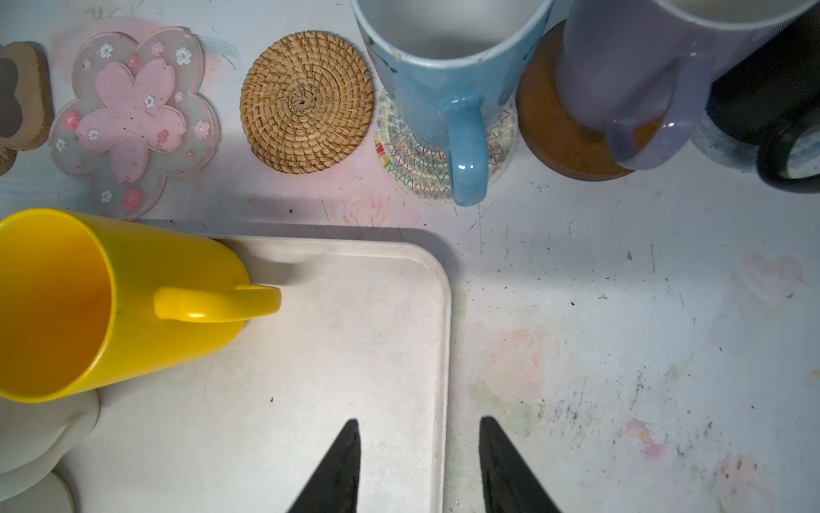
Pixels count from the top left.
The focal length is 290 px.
Facing the lens head-on, would the brown disc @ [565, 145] be off to your right or left?
a) left
b) right
a
After a left-right flip of the image, is the brown disc to the right or left of the pale woven round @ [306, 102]?
a) left
b) right
a
Measured horizontally, which is nearer the right border of the photo: the light blue cup or the lavender mug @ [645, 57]?
a) the lavender mug
b) the light blue cup
a
Suppose a detector swapped the horizontal pixel positions of the pale woven round and the light blue cup, with x growing rightward. Would the x-value it gives the pale woven round be too small or too large?
a) too small
b) too large
b
Suppose the left side of the image were blacked out. Would the lavender mug be hidden?
a) yes
b) no
b
